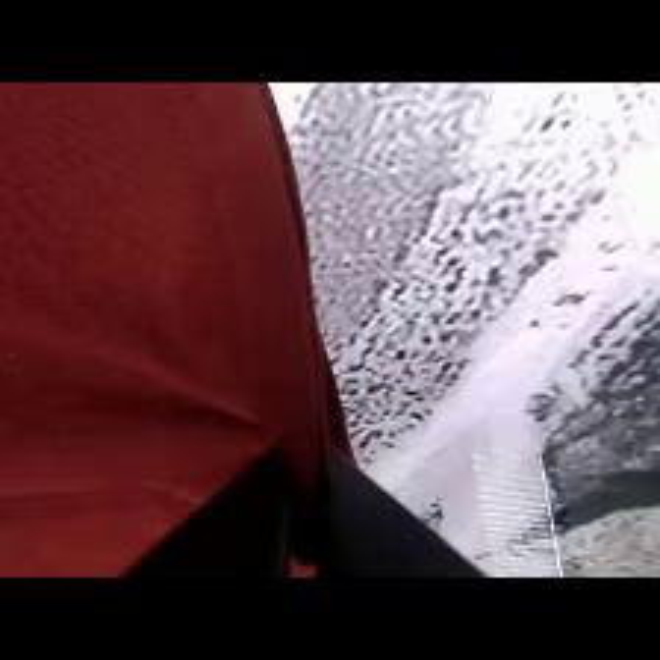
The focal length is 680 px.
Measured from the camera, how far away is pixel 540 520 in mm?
211

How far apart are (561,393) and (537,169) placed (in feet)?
0.208

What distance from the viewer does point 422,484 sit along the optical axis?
209 mm

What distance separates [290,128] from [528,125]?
5.1 cm

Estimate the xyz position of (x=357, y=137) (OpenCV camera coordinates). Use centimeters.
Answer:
(1.5, -5.1, 15.1)

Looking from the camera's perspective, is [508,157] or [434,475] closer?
[508,157]

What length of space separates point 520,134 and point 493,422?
0.081 meters

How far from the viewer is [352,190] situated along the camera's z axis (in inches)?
6.20

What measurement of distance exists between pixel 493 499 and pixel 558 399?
42 mm

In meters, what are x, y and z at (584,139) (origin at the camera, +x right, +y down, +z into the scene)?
(0.063, -0.049, 0.145)

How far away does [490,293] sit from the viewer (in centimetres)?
16.8

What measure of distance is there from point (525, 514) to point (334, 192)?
0.119 m

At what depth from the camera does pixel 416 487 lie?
210mm

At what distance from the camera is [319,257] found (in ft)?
0.551

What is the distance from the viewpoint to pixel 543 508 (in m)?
0.208

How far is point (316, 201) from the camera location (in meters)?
0.160

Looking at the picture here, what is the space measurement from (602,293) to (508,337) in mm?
24

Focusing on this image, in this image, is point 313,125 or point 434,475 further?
point 434,475

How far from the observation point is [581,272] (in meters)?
0.162

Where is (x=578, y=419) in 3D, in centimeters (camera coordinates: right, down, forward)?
(8.0, 1.4, 18.7)
